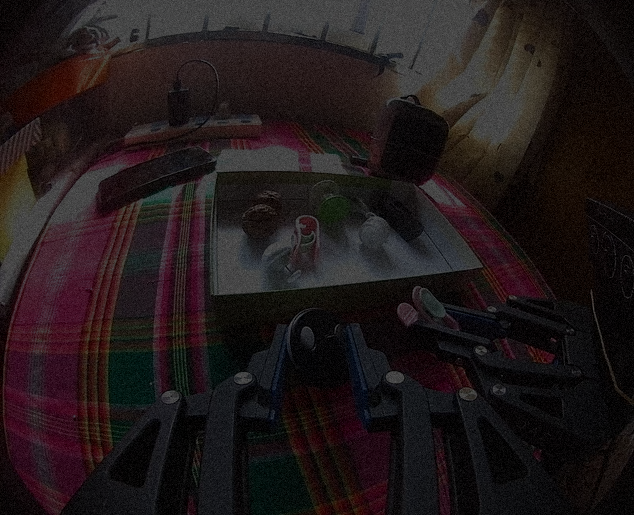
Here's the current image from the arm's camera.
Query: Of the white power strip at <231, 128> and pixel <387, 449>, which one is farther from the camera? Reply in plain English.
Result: Between pixel <387, 449> and the white power strip at <231, 128>, the greater distance from the camera belongs to the white power strip at <231, 128>.
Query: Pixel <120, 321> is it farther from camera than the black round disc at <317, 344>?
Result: Yes
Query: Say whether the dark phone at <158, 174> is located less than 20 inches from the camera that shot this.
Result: Yes
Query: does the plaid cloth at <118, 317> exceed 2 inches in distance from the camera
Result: Yes
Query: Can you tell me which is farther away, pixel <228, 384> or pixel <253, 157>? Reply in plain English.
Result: Depth comparison of pixel <228, 384> and pixel <253, 157>: the farther is pixel <253, 157>.
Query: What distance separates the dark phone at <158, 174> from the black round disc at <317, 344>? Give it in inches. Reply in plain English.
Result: The estimated distance from the black round disc at <317, 344> to the dark phone at <158, 174> is 10.7 inches.
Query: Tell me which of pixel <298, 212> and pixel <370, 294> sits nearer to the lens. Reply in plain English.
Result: Out of pixel <298, 212> and pixel <370, 294>, closest to the camera is pixel <370, 294>.
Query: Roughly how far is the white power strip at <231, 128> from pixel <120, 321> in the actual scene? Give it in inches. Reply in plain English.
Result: From the white power strip at <231, 128> to pixel <120, 321> it is 14.0 inches.
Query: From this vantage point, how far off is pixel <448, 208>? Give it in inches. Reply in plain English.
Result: The scene depth at pixel <448, 208> is 14.2 inches.
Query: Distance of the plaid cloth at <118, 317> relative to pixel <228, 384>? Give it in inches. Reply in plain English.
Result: The 3D distance between pixel <228, 384> and the plaid cloth at <118, 317> comes to 5.1 inches.
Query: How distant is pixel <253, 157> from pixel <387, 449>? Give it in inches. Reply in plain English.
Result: Going straight from pixel <387, 449> to pixel <253, 157> covers 14.5 inches.
